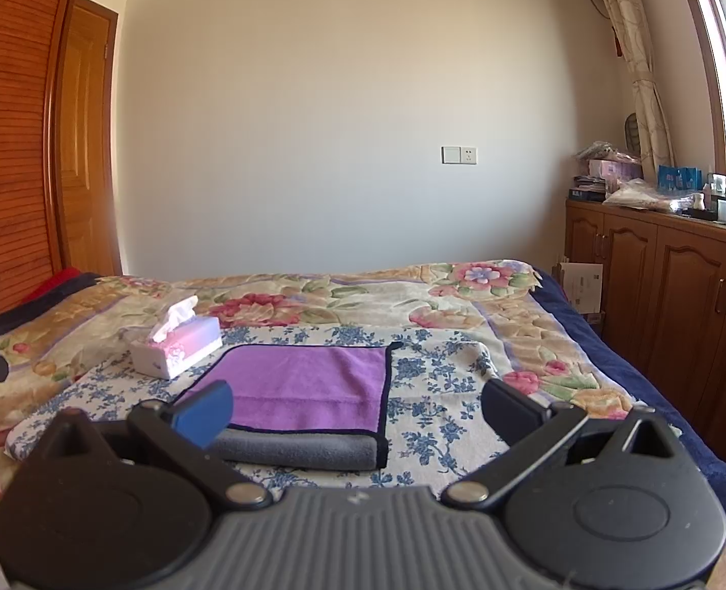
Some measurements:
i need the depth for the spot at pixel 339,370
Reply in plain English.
From where the picture was taken, the spot at pixel 339,370 is about 21.1 in away.
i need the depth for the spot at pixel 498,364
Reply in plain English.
From where the picture was taken, the spot at pixel 498,364 is about 22.7 in away.
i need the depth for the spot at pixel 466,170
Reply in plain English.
From where the picture was taken, the spot at pixel 466,170 is about 66.0 in away.
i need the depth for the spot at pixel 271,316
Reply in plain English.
From where the picture was taken, the spot at pixel 271,316 is about 33.5 in away.
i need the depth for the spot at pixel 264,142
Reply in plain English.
From where the picture was taken, the spot at pixel 264,142 is about 66.6 in away.
